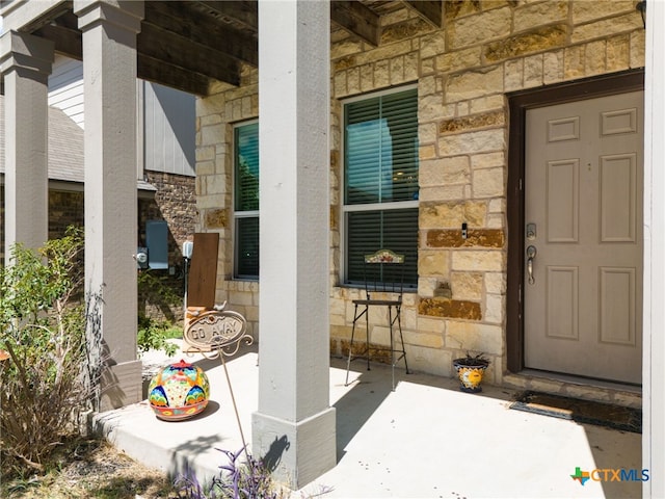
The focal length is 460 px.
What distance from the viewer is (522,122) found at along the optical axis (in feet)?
11.9

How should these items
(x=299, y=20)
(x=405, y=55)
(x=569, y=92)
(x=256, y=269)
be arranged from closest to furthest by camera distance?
1. (x=299, y=20)
2. (x=569, y=92)
3. (x=405, y=55)
4. (x=256, y=269)

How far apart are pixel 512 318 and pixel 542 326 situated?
24 centimetres

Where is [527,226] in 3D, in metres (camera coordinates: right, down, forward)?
(1.54, -0.18, 3.63)

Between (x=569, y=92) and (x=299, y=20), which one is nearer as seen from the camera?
(x=299, y=20)

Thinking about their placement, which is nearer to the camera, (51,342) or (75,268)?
(51,342)

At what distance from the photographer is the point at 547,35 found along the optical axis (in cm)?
338

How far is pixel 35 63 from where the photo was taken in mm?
3896

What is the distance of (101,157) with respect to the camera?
298 cm

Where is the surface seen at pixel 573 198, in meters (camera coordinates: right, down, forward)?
(1.80, -0.39, 3.43)

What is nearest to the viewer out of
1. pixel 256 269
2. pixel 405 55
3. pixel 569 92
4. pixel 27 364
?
pixel 27 364

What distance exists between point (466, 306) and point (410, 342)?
0.61 m

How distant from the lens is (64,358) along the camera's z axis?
2.83m

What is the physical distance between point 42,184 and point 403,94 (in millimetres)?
3306

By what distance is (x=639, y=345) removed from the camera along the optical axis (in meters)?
3.20

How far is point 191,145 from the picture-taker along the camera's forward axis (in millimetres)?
8180

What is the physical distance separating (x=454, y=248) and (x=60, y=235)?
5568mm

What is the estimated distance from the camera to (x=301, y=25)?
2102mm

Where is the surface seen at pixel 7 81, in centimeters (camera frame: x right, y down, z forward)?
(-274, -142, 388)

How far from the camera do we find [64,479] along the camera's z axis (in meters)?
2.45

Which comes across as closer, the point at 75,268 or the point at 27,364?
the point at 27,364

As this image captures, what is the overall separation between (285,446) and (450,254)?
2227 mm

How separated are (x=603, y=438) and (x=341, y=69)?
12.2 ft
